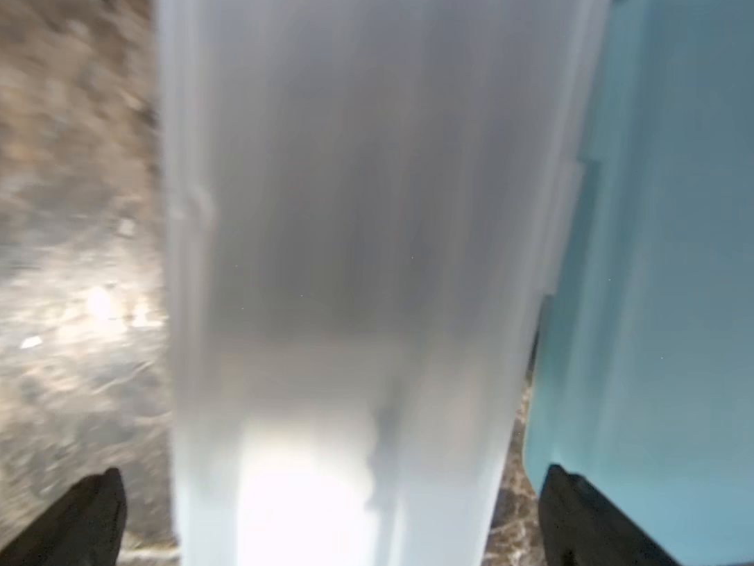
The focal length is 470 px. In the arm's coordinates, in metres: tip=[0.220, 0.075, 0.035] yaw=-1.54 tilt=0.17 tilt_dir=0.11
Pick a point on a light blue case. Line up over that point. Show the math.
Light blue case: at (748, 230)
Going straight down, the gripper lands at: (330, 399)
Offset right in the picture ~ 0.086 m
Offset up in the picture ~ 0.048 m
Picture right, in the arm's axes = (cos(yaw), sin(yaw)) = (cos(-1.54), sin(-1.54)) = (0.031, -1.000)
Picture up, in the arm's axes = (-sin(yaw), cos(yaw)) = (1.000, 0.031)
Move = offset right * picture right + offset up * picture up = 0.086 * (0.031, -1.000) + 0.048 * (1.000, 0.031) = (0.051, -0.085) m
Goal = tip + move = (0.220, 0.075) + (0.051, -0.085) = (0.271, -0.010) m
Distance to move = sqrt(0.051**2 + (-0.085)**2) = 0.099 m
Lined up before moving (within 0.02 m)? 0.099 >= 0.02, so no
